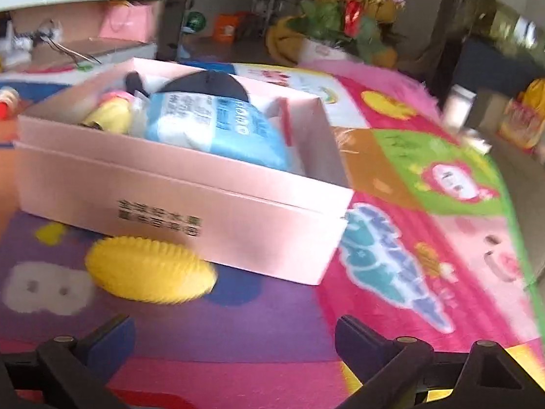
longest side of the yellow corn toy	3 inches
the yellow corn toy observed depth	7 inches
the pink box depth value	8 inches
